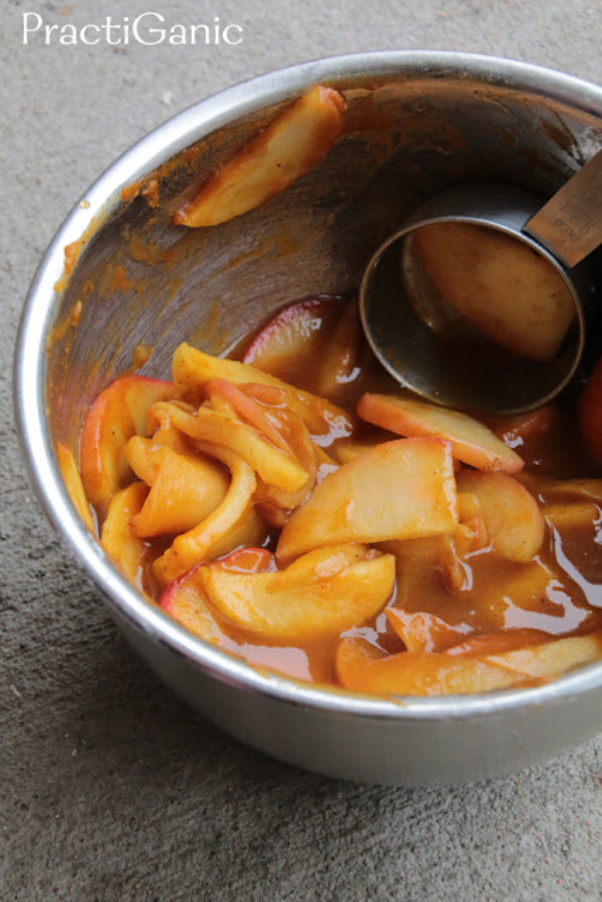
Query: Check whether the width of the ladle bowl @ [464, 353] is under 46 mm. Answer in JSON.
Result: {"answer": false}
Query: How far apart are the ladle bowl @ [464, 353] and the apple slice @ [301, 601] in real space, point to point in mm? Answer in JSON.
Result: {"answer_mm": 129}
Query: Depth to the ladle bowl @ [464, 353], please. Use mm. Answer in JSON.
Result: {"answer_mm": 534}
